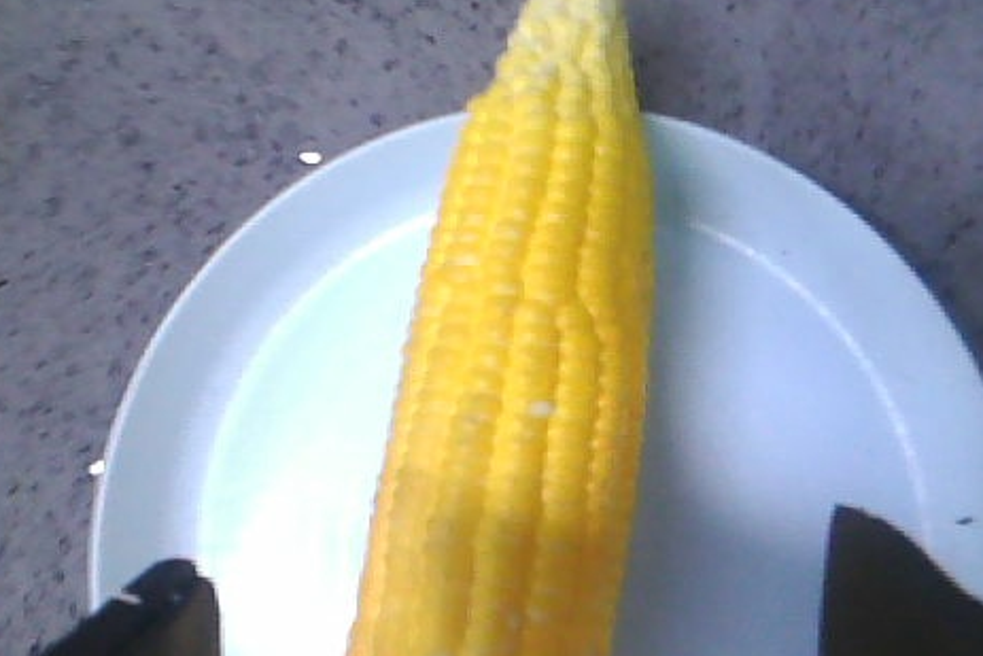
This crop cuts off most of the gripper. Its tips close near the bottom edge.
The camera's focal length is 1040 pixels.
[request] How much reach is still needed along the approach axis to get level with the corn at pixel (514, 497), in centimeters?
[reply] 5.6 cm
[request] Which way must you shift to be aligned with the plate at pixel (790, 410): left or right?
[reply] right
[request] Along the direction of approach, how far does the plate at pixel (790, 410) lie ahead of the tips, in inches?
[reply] 3.8 in
